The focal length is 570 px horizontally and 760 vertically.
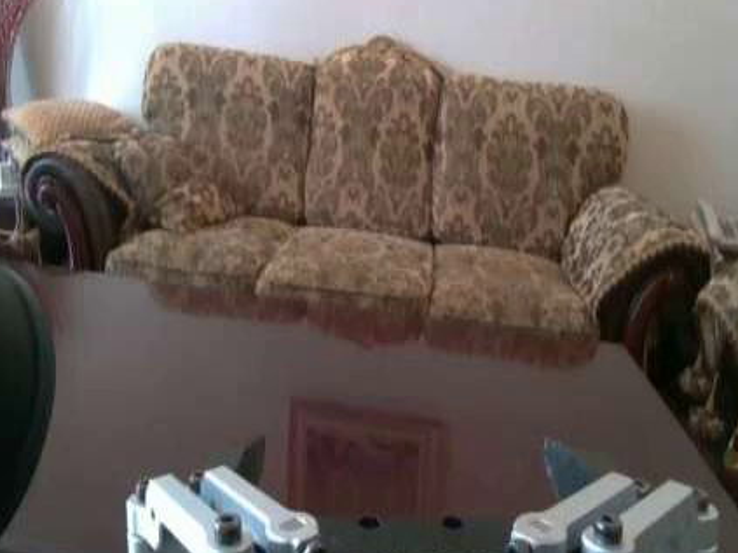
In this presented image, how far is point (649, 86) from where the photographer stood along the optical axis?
8.134ft

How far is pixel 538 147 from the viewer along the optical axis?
2.261 meters

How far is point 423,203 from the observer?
2354mm

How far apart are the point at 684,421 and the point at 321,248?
4.133ft

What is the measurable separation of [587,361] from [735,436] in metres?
0.580

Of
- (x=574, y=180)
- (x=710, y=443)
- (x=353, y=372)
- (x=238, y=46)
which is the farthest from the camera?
(x=238, y=46)

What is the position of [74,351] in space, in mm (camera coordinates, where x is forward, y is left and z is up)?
(1155, 603, -115)

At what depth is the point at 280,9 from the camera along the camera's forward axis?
2.623 meters

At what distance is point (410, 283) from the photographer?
1841 mm

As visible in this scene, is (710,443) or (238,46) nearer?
(710,443)

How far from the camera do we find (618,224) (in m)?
1.898

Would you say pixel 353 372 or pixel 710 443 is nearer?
pixel 353 372

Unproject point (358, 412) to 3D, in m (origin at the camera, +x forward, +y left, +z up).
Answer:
(1.054, 0.019, -0.189)

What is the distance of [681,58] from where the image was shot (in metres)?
2.443

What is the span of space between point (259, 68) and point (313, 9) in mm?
385

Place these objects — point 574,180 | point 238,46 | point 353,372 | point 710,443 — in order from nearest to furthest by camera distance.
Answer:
point 353,372 < point 710,443 < point 574,180 < point 238,46

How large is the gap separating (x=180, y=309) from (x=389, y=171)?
3.866ft

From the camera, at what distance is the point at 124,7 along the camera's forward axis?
8.897ft

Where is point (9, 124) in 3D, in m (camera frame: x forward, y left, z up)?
(2.445, 1.565, 0.496)

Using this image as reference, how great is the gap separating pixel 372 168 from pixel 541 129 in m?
0.691

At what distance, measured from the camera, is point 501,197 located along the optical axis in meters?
2.285

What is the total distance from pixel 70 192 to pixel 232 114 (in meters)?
0.719
